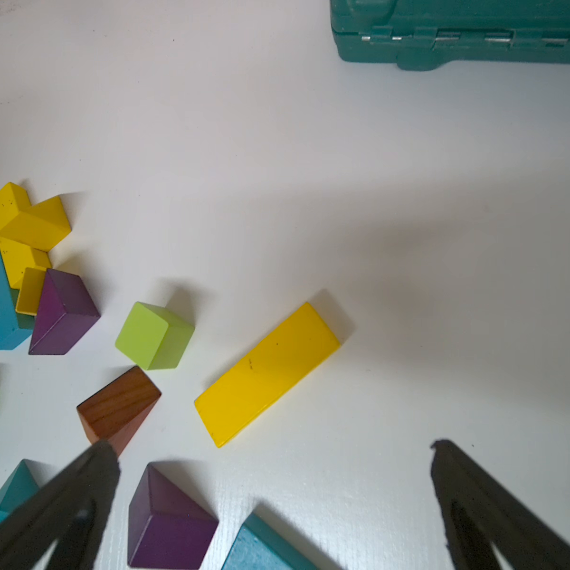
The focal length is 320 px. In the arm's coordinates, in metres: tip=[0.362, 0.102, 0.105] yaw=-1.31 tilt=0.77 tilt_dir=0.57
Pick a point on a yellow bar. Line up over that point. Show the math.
Yellow bar: at (269, 373)
Where the gripper would land: (317, 417)
Offset right in the picture: about -0.024 m
Offset up in the picture: about 0.023 m
Picture right, in the arm's axes = (cos(yaw), sin(yaw)) = (cos(-1.31), sin(-1.31)) = (0.258, -0.966)
Picture up, in the arm's axes = (-sin(yaw), cos(yaw)) = (0.966, 0.258)
Move = offset right * picture right + offset up * picture up = -0.024 * (0.258, -0.966) + 0.023 * (0.966, 0.258) = (0.016, 0.029) m
Target = tip + move = (0.362, 0.102) + (0.016, 0.029) = (0.378, 0.131) m
Distance to move = sqrt(0.016^2 + 0.029^2) = 0.033 m
Lined up before the move (within 0.02 m)? 0.033 >= 0.02, so no
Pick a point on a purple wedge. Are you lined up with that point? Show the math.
Purple wedge: at (170, 518)
Where the gripper would land: (317, 417)
Offset right in the picture: about -0.078 m
Offset up in the picture: about -0.049 m
Picture right, in the arm's axes = (cos(yaw), sin(yaw)) = (cos(-1.31), sin(-1.31)) = (0.258, -0.966)
Picture up, in the arm's axes = (-sin(yaw), cos(yaw)) = (0.966, 0.258)
Move = offset right * picture right + offset up * picture up = -0.078 * (0.258, -0.966) + (-0.049) * (0.966, 0.258) = (-0.067, 0.063) m
Target = tip + move = (0.362, 0.102) + (-0.067, 0.063) = (0.295, 0.165) m
Distance to move = sqrt((-0.067)^2 + 0.063^2) = 0.092 m
Lined up (within 0.02 m)? 0.092 >= 0.02, so no
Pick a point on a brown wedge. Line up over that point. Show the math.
Brown wedge: at (119, 407)
Where the gripper would land: (317, 417)
Offset right in the picture: about -0.123 m
Offset up in the picture: about 0.002 m
Picture right, in the arm's axes = (cos(yaw), sin(yaw)) = (cos(-1.31), sin(-1.31)) = (0.258, -0.966)
Picture up, in the arm's axes = (-sin(yaw), cos(yaw)) = (0.966, 0.258)
Move = offset right * picture right + offset up * picture up = -0.123 * (0.258, -0.966) + 0.002 * (0.966, 0.258) = (-0.030, 0.119) m
Target = tip + move = (0.362, 0.102) + (-0.030, 0.119) = (0.332, 0.221) m
Distance to move = sqrt((-0.030)^2 + 0.119^2) = 0.123 m
Lined up before the move (within 0.02 m)? 0.123 >= 0.02, so no
